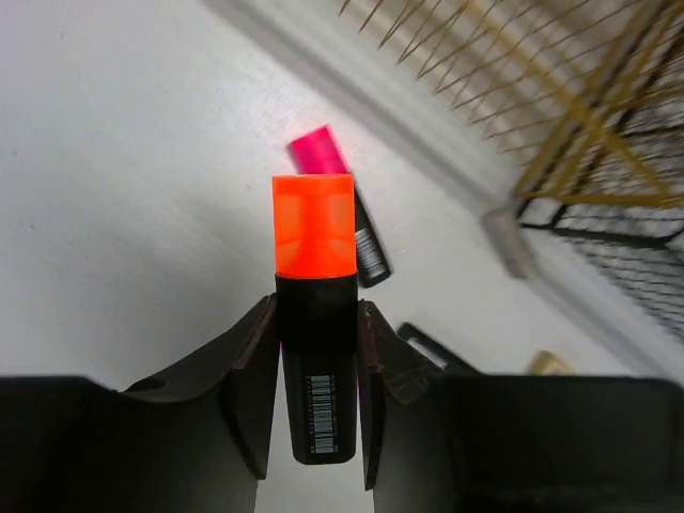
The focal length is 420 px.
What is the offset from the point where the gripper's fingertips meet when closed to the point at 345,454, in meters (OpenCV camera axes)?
(0.010, 0.055, 0.005)

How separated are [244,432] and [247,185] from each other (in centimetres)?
18.5

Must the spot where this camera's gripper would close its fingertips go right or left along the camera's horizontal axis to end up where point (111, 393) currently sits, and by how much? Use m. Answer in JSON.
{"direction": "left", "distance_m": 0.017}

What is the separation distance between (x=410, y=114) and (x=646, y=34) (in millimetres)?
167

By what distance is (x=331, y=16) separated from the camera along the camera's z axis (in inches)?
9.95

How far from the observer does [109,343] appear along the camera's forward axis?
0.257 meters

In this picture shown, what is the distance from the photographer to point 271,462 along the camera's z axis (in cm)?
29.1

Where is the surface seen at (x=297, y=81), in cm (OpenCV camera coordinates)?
(-2.2, -10.9, 25.5)

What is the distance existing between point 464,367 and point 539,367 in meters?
0.067

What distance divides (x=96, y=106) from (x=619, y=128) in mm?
309

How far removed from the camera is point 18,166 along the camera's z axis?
0.761 ft

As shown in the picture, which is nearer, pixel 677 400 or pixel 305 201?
pixel 677 400

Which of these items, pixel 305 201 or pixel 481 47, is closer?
pixel 305 201

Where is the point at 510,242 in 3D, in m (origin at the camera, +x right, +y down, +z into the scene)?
(0.119, -0.013, 0.283)

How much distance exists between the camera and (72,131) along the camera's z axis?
9.24 inches

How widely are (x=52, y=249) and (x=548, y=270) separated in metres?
0.333

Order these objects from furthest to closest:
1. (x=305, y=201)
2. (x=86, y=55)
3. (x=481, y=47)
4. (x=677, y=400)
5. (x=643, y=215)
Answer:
(x=643, y=215) > (x=481, y=47) > (x=86, y=55) > (x=305, y=201) > (x=677, y=400)

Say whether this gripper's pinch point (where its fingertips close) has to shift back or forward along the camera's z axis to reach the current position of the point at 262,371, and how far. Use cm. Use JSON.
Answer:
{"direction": "back", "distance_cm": 2.9}

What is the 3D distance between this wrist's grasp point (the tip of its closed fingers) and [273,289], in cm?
12.8

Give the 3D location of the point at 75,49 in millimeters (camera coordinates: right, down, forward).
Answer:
(-142, -116, 229)

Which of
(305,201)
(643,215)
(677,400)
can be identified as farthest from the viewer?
(643,215)

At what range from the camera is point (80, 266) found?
0.808ft

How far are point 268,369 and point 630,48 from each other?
0.317 meters

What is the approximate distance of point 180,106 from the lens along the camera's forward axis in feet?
0.800

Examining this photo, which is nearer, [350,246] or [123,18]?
[350,246]

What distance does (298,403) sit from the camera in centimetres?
14.6

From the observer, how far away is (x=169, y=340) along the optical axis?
0.264 m
